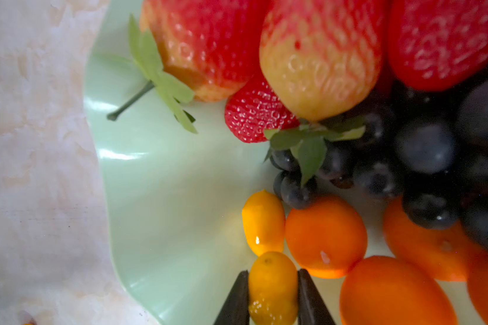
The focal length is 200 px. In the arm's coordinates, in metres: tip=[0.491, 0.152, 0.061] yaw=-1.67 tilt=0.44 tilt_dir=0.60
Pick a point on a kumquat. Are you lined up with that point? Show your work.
Kumquat: at (272, 302)
Going straight down, the gripper lands at: (271, 281)
Gap right in the image ≈ 0.005 m
Gap up in the image ≈ 0.002 m
Image right, in the arm's axes = (cos(yaw), sin(yaw)) = (cos(-1.67), sin(-1.67)) = (-0.099, -0.995)
Image up, in the arm's axes = (-sin(yaw), cos(yaw)) = (0.995, -0.099)
Move = gap right × image right + gap up × image up = 0.005 × (-0.099, -0.995) + 0.002 × (0.995, -0.099) = (0.001, -0.005) m
Goal = tip + move = (0.491, 0.152) + (0.001, -0.005) = (0.492, 0.147) m
Distance to move = √(0.001² + (-0.005)²) = 0.005 m
Lined up (within 0.02 m)? 0.005 < 0.02, so yes
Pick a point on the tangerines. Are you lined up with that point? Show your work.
Tangerines: at (325, 235)
Going straight down, the gripper lands at: (271, 281)
Gap right in the image ≈ 0.024 m
Gap up in the image ≈ 0.019 m
Image right, in the arm's axes = (cos(yaw), sin(yaw)) = (cos(-1.67), sin(-1.67)) = (-0.099, -0.995)
Image up, in the arm's axes = (-sin(yaw), cos(yaw)) = (0.995, -0.099)
Move = gap right × image right + gap up × image up = 0.024 × (-0.099, -0.995) + 0.019 × (0.995, -0.099) = (0.017, -0.026) m
Goal = tip + move = (0.491, 0.152) + (0.017, -0.026) = (0.508, 0.126) m
Distance to move = √(0.017² + (-0.026)²) = 0.031 m
Lined up (within 0.02 m)? 0.031 ≥ 0.02, so no
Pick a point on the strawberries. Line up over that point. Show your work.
Strawberries: at (319, 61)
Going straight down, the gripper lands at: (271, 281)
Gap right in the image ≈ 0.022 m
Gap up in the image ≈ 0.084 m
Image right, in the arm's axes = (cos(yaw), sin(yaw)) = (cos(-1.67), sin(-1.67)) = (-0.099, -0.995)
Image up, in the arm's axes = (-sin(yaw), cos(yaw)) = (0.995, -0.099)
Move = gap right × image right + gap up × image up = 0.022 × (-0.099, -0.995) + 0.084 × (0.995, -0.099) = (0.081, -0.030) m
Goal = tip + move = (0.491, 0.152) + (0.081, -0.030) = (0.572, 0.122) m
Distance to move = √(0.081² + (-0.030)²) = 0.086 m
Lined up before the move (within 0.02 m)? 0.086 ≥ 0.02, so no
